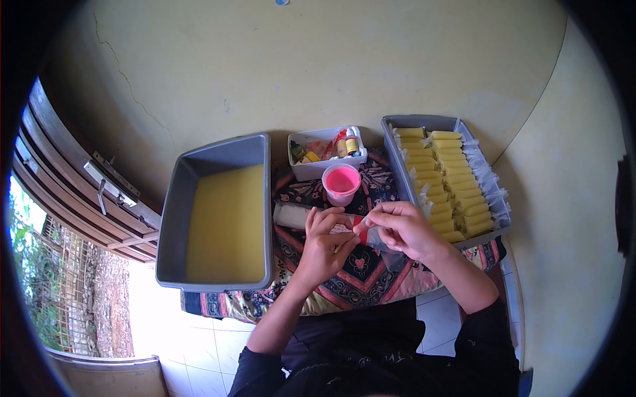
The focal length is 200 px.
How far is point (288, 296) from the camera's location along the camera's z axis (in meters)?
0.321

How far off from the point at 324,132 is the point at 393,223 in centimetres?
35.5

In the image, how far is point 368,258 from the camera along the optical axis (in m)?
0.468

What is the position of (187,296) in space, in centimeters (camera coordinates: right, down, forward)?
(-36.4, 24.5, 42.5)

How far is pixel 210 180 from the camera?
57.0 cm

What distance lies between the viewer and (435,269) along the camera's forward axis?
28.2 cm

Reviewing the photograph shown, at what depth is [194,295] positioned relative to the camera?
0.427 metres

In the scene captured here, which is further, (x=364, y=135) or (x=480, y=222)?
(x=364, y=135)

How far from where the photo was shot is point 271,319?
1.067 feet

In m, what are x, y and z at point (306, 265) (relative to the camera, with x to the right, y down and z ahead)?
(-0.024, 0.095, 0.316)

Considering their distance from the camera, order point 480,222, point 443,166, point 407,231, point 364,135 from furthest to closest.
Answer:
1. point 364,135
2. point 443,166
3. point 480,222
4. point 407,231

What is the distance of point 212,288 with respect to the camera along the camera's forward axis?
326mm

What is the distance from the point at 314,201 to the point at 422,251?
0.325 m

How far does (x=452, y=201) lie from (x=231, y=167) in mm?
636

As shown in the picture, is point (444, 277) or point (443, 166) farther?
point (443, 166)

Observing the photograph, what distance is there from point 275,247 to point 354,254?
190 mm

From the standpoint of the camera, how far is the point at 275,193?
55.2cm

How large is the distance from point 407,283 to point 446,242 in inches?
8.32

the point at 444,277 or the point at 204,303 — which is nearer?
the point at 444,277

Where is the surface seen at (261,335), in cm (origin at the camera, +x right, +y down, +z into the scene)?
(-11.4, 24.7, 31.9)

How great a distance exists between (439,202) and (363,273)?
0.871 ft

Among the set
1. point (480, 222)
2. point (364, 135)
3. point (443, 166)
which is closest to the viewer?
point (480, 222)

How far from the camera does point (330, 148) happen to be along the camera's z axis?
593 mm
